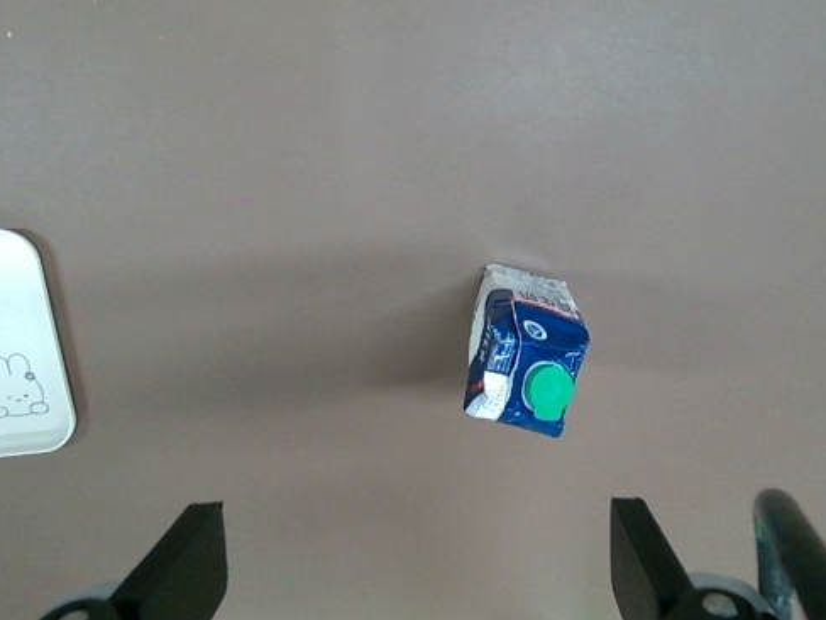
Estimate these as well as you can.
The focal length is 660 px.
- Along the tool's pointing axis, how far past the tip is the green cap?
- Roughly 9.8 inches
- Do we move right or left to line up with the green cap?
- Right
